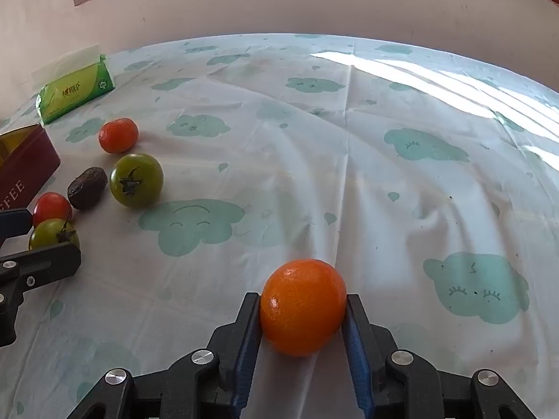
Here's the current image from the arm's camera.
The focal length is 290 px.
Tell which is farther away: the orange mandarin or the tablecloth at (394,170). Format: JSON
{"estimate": "tablecloth"}
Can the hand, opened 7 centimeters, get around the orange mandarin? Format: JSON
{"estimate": true}
